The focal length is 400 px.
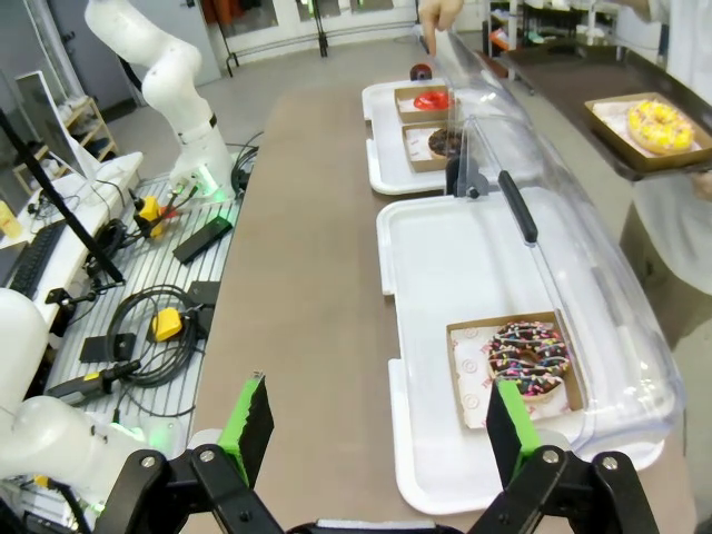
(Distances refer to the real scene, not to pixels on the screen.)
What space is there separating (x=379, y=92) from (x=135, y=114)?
3.790 meters

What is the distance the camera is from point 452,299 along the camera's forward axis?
1.711 ft

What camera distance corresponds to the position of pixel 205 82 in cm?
369.8

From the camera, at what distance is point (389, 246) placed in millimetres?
576

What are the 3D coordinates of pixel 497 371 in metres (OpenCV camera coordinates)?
(0.151, 0.103, 0.408)

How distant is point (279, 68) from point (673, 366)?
412.8 cm

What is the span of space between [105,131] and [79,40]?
1457mm

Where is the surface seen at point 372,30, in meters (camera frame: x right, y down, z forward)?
(0.162, -2.632, 3.790)

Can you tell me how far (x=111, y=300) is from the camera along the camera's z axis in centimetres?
83.2

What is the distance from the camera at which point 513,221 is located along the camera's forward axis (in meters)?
0.594

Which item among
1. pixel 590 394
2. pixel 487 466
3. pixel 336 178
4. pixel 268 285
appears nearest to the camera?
pixel 590 394

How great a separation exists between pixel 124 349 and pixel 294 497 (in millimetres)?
533

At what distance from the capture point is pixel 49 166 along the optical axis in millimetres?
2013

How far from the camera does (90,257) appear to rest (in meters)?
0.938

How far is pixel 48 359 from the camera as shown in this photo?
736mm

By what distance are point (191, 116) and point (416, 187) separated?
23.30 inches

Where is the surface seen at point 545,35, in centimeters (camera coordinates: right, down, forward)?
(146.2, -186.4, 249.8)

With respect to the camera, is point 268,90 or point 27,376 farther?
point 268,90

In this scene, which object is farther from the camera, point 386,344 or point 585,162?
point 585,162

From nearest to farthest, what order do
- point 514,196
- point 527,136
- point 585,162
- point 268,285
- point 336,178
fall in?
1. point 514,196
2. point 527,136
3. point 268,285
4. point 336,178
5. point 585,162

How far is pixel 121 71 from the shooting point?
3.331 m

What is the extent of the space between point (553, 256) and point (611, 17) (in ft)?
11.861
